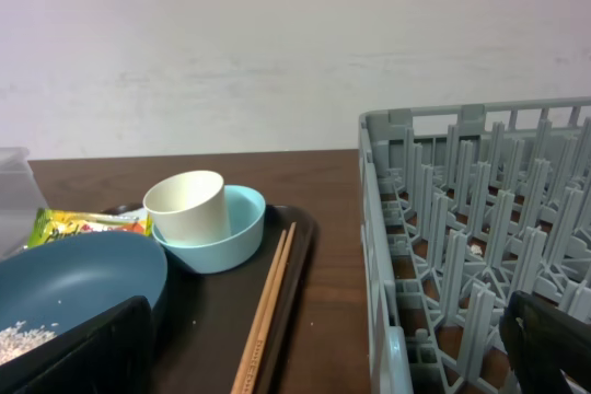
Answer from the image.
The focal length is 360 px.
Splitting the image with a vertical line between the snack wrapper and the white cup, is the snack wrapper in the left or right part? Left
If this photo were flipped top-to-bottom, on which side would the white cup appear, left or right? Left
